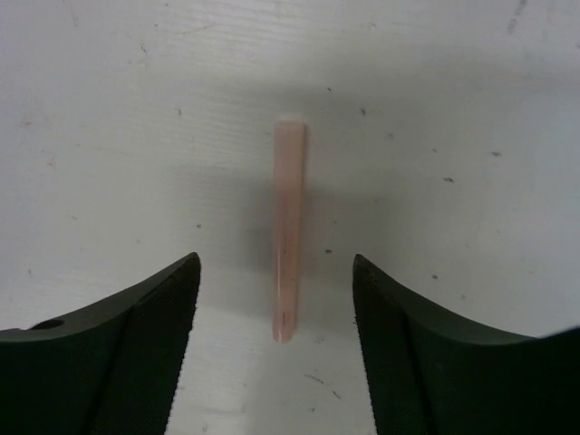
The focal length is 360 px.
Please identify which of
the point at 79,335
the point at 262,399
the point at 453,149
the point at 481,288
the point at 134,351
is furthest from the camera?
the point at 262,399

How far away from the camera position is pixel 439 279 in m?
0.194

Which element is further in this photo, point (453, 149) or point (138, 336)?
point (453, 149)

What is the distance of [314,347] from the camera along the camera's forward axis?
23.0cm

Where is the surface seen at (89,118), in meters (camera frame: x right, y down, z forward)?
(-0.096, -0.050, 0.167)

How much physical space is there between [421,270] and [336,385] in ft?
0.364

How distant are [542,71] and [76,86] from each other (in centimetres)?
19.9

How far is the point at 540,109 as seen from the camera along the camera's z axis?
0.146 meters

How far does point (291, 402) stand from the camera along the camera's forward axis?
26.2cm

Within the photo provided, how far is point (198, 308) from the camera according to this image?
0.222 meters

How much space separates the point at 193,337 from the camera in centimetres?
23.7

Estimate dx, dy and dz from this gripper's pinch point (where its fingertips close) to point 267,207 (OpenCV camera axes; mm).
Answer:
(-5, -25, 32)

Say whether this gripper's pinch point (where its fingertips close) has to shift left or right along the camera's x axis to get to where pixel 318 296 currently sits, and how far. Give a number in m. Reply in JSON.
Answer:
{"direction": "right", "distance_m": 0.023}

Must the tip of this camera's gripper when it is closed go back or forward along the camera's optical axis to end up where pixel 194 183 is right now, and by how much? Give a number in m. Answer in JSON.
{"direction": "forward", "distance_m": 0.030}

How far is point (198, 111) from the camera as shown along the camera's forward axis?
161 millimetres

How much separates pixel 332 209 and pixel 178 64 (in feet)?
0.316

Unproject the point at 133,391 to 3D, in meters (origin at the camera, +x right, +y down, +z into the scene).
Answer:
(-0.038, 0.041, 0.086)

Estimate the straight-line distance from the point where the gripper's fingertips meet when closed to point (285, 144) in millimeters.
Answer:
55

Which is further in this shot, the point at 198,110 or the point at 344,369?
the point at 344,369

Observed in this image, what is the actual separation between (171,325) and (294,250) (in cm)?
9.1

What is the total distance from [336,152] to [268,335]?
0.421 feet

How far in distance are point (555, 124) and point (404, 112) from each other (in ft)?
0.208

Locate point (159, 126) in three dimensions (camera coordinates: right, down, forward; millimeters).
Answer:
(-61, -45, 166)

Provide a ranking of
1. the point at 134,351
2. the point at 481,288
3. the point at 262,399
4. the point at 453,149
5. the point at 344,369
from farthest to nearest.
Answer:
the point at 262,399 > the point at 344,369 > the point at 481,288 > the point at 453,149 > the point at 134,351

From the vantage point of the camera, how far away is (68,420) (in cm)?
6.6

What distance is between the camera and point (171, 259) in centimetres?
20.5

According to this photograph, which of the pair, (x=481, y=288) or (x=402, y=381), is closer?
(x=402, y=381)
